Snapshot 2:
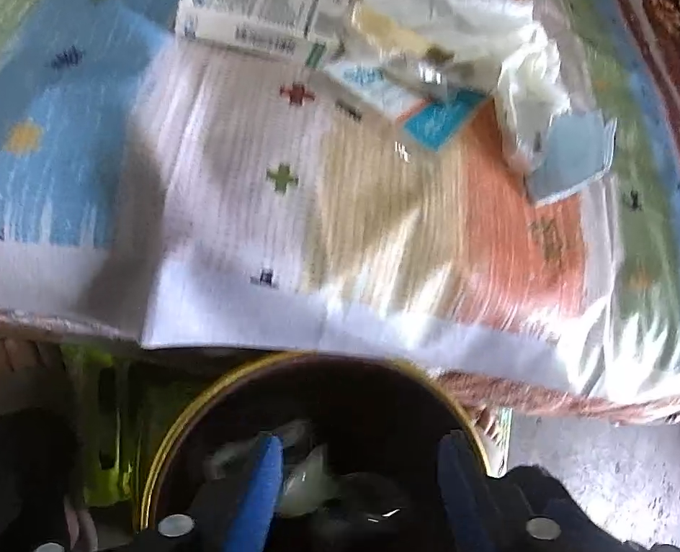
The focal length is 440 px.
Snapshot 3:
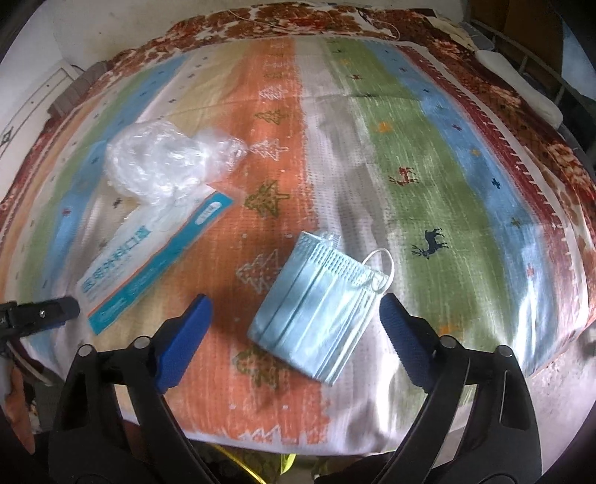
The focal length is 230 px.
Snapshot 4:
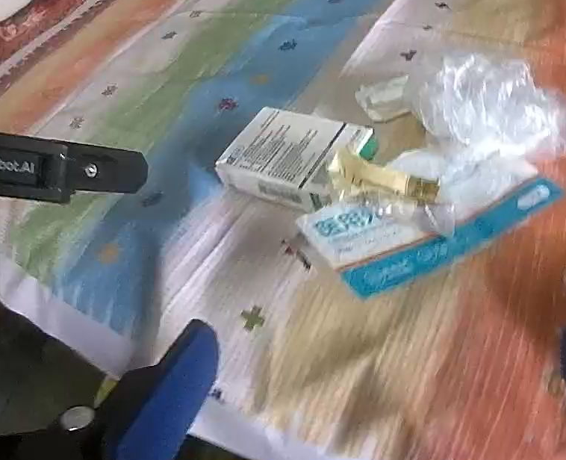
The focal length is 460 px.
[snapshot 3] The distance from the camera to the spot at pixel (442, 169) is 21.7 cm.
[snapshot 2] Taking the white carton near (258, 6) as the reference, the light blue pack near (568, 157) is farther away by 5.1 cm.
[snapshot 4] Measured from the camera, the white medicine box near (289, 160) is 32.6 cm away.
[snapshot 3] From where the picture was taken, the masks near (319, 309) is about 13.2 cm away.
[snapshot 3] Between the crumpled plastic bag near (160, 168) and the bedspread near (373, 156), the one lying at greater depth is the bedspread.
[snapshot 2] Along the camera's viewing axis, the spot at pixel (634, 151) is 40.9 cm out.
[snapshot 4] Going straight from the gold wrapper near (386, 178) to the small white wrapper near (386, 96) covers 13.9 cm.
